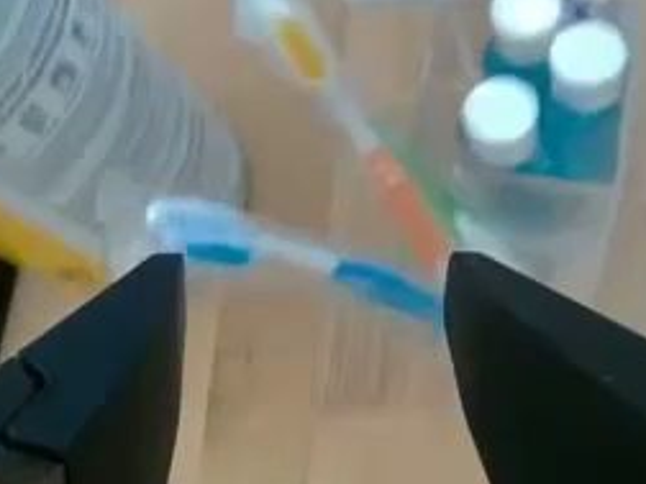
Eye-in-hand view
### Camera distance of the white cap at column 590, row 47, in centimetres? Reply in plain English.
The camera sees the white cap at column 590, row 47 at a depth of 25.6 centimeters.

### Would you mind estimating how wide the white cap at column 590, row 47 is, in centimetres? Reply in plain English.
The span of the white cap at column 590, row 47 from edge to edge is 2.2 centimeters.

